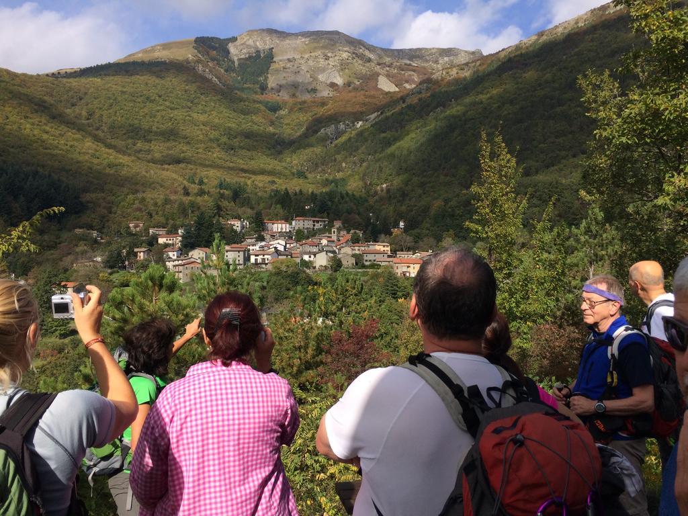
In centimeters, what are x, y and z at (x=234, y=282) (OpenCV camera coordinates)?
(-202, 45, 845)

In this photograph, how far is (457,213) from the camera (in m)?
73.4

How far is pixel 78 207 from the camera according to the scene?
79.6 m

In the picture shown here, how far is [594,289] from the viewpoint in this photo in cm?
249

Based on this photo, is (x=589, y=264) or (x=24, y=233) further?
(x=589, y=264)

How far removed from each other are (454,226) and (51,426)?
71381mm

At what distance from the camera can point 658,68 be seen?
6.21 m

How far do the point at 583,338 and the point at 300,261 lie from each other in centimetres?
5335

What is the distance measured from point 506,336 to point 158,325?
70.3 inches

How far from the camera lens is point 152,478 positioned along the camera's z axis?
1.54 m

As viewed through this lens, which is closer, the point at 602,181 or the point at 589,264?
the point at 602,181

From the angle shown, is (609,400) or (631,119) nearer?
(609,400)

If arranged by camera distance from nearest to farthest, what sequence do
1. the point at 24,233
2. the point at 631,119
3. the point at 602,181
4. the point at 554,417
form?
1. the point at 554,417
2. the point at 24,233
3. the point at 631,119
4. the point at 602,181

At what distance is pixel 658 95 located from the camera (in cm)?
584

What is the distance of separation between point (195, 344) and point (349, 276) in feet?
30.4

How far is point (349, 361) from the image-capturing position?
42.3 feet

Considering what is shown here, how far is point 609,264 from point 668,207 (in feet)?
31.1

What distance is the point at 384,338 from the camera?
18875 millimetres

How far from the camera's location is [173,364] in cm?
900

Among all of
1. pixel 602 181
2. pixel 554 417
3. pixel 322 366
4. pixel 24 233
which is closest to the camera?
pixel 554 417

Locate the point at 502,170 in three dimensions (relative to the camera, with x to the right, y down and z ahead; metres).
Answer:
(3.37, -1.85, 9.77)

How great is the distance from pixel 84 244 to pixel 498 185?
213ft

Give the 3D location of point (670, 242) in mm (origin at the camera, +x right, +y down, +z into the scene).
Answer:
(5070, -245, 7156)
